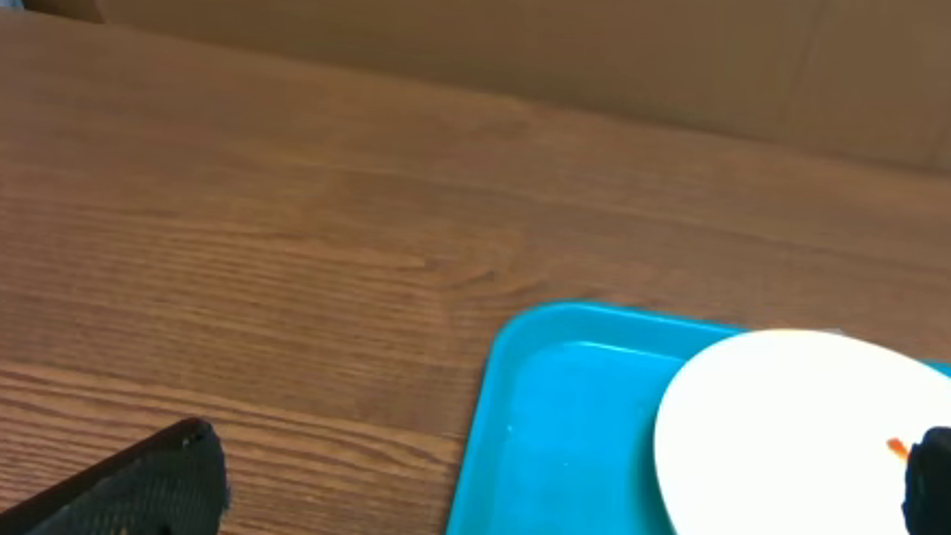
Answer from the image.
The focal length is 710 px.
Give the along-axis distance from the fingertip plane to the tray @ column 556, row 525. Measure in inches. Reply in plain English.
Looking down the gripper's axis, the fingertips are behind the tray by 4.6 in.

How far forward of the tool tip is the white plate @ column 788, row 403, along the tool axis (inches)? Reply in plain English.
Along the tool axis, the white plate sits beyond the tool tip by 7.6 in.

Measure how far the tray sits above or below the gripper's centerline in the wrist view. Measure in inches. Reply in plain English.
The vertical component of the tray's offset from the gripper axis, in the wrist image, is 6.1 in down.

The gripper needs to line up with the tray; what side-to-side move does that take (inches)? Reply in plain English.
The TCP must translate sideways to align with the tray, by 0.2 in left.

Which way should I jog the tool to line it up with the white plate, left or right? Reply in plain English.
From the hand's current position, the white plate is to the right.

